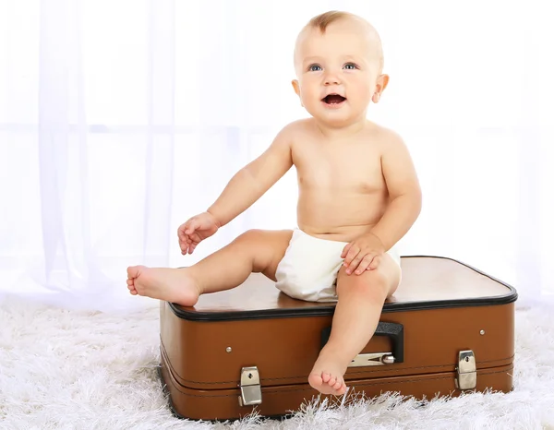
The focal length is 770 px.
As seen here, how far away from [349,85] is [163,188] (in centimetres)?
83

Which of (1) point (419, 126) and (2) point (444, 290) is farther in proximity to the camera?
(1) point (419, 126)

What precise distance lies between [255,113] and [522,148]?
0.73 meters

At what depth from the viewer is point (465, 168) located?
2133mm

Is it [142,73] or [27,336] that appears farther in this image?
[142,73]

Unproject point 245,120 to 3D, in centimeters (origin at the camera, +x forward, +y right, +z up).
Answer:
(200, -8, 25)

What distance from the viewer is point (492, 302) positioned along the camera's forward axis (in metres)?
1.26

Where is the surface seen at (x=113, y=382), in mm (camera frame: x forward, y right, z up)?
(1311, -279, -286)

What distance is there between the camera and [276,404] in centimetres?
121

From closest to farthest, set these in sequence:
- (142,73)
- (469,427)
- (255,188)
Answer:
1. (469,427)
2. (255,188)
3. (142,73)

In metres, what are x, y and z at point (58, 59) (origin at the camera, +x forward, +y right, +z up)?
(1.94, -0.55, 0.39)

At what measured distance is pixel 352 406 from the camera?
120 centimetres

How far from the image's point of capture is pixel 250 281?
1.43m

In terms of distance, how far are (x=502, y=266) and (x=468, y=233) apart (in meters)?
0.14

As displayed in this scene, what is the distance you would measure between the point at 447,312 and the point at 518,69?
1.05 m

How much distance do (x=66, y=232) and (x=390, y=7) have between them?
3.38ft

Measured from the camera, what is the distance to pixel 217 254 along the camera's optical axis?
4.31 ft

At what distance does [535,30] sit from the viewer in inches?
80.0

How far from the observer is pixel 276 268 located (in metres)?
1.35

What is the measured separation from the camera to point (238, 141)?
6.60 feet

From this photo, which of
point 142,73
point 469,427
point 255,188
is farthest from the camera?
point 142,73

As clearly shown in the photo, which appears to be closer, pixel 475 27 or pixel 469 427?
pixel 469 427

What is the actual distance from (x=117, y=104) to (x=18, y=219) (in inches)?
16.1
